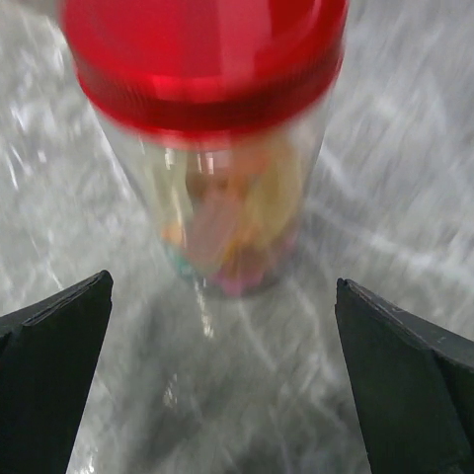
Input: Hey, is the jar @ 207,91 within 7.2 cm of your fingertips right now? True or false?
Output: false
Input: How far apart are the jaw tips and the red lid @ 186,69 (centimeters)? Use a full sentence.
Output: The red lid @ 186,69 is located 9.3 cm from the end effector's fingertips.
